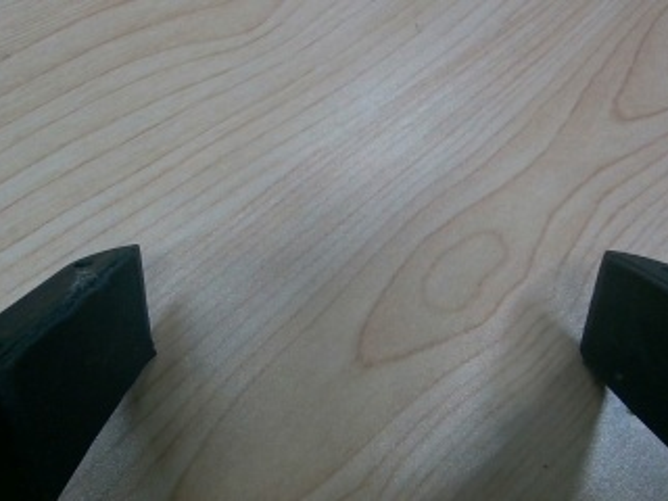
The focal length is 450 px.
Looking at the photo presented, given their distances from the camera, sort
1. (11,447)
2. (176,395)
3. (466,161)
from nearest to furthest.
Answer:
(11,447) → (176,395) → (466,161)

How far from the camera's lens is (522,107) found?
0.12m

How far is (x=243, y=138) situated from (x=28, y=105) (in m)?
0.06

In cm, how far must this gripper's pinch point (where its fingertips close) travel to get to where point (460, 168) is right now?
3.8

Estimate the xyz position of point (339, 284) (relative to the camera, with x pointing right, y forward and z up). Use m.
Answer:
(0.001, 0.102, -0.008)

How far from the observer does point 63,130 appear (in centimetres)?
11.9

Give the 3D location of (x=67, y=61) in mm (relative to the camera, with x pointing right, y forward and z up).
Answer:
(-77, 129, 55)

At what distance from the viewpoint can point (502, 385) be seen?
9.3 cm

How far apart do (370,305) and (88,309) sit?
0.06 m

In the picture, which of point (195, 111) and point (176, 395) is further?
point (195, 111)

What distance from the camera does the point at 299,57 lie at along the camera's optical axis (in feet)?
0.43

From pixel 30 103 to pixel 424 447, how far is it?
0.436 feet

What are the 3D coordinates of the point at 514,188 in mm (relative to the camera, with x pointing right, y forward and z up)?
(45, 114, 15)

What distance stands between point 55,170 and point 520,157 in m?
0.12

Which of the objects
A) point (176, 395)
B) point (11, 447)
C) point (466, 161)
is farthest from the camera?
point (466, 161)

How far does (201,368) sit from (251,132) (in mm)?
62

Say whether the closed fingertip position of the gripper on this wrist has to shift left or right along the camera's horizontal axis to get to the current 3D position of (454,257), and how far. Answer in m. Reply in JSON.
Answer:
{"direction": "right", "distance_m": 0.021}

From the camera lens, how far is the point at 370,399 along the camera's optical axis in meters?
0.09

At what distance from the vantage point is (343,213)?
0.11 meters

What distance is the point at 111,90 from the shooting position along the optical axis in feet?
0.41

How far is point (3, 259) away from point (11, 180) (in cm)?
2.2

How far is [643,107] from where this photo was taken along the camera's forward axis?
0.414ft

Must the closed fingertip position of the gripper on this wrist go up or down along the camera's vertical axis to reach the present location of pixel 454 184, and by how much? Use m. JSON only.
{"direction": "up", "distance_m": 0.024}

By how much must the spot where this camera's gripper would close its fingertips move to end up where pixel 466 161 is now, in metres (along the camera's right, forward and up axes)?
(0.027, 0.003, 0.030)

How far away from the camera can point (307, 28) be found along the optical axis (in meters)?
0.14

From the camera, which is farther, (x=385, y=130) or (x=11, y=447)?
(x=385, y=130)

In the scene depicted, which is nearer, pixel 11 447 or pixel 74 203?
pixel 11 447
